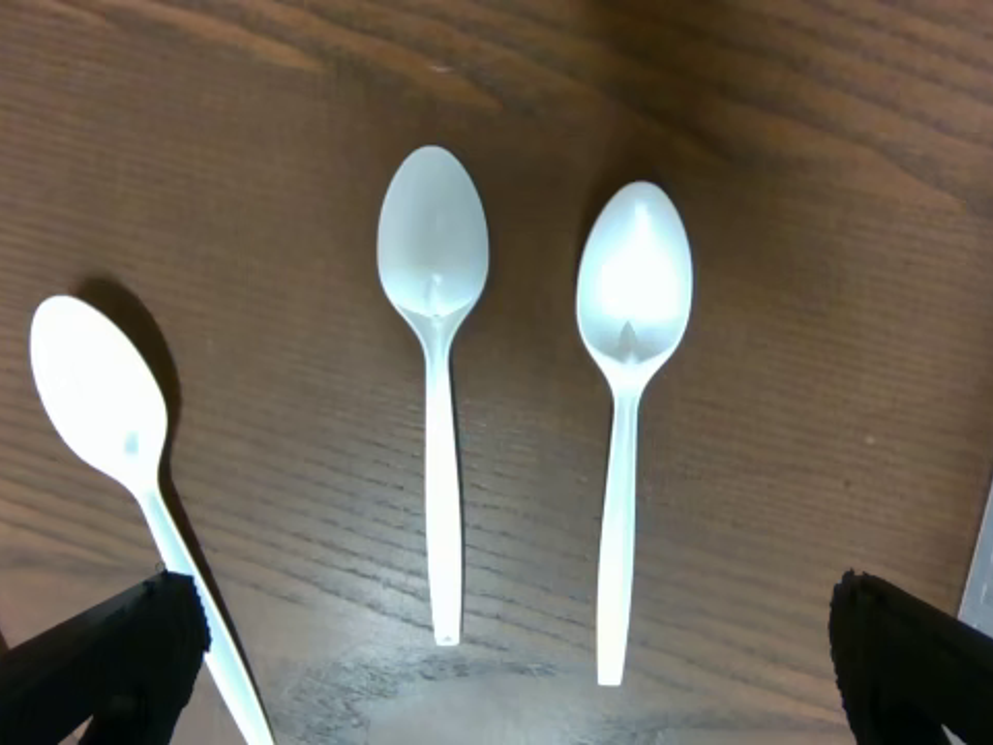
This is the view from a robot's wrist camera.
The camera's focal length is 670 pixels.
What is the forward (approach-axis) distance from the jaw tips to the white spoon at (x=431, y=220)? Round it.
Roughly 0.15 m ahead of the tips.
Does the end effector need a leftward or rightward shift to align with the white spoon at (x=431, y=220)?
Should be left.
